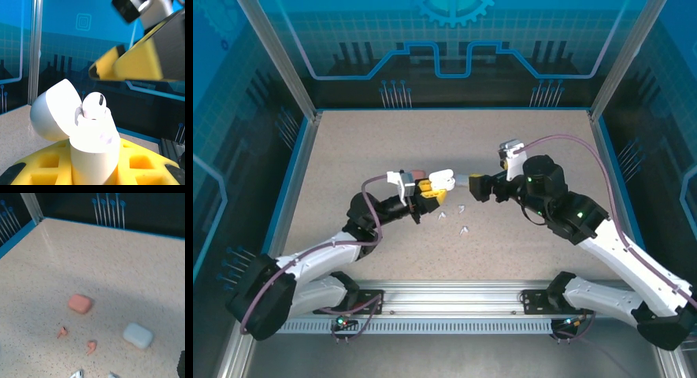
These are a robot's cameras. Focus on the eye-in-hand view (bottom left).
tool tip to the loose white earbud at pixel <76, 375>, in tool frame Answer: 1.1 centimeters left; 25.7 centimeters down; 20.5 centimeters forward
